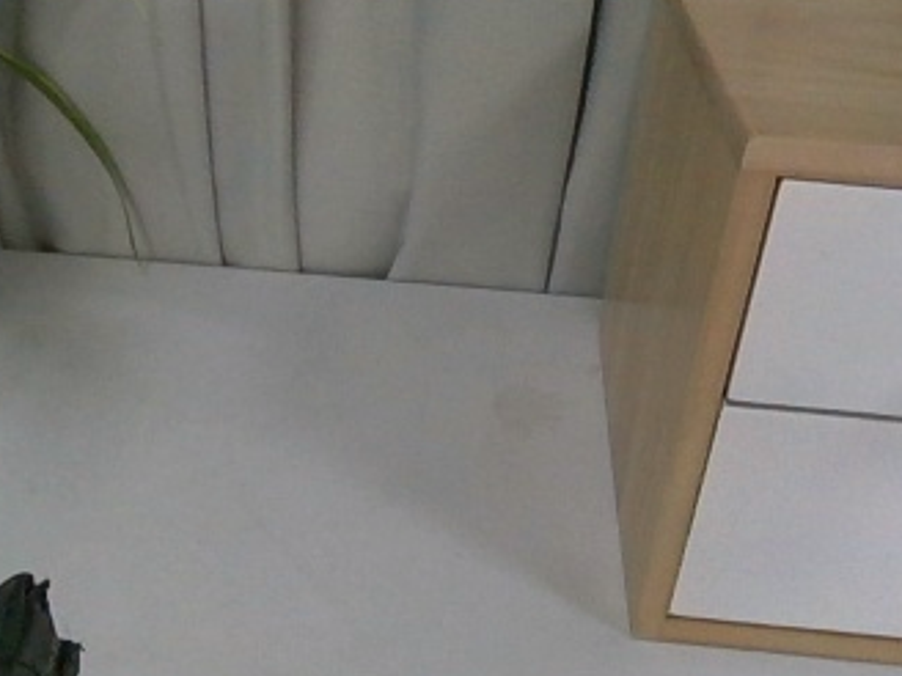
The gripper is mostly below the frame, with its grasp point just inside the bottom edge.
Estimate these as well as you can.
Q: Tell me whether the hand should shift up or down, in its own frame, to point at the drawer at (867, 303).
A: down
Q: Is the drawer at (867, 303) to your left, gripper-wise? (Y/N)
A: N.
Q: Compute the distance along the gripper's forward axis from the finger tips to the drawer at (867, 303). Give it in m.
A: 0.235
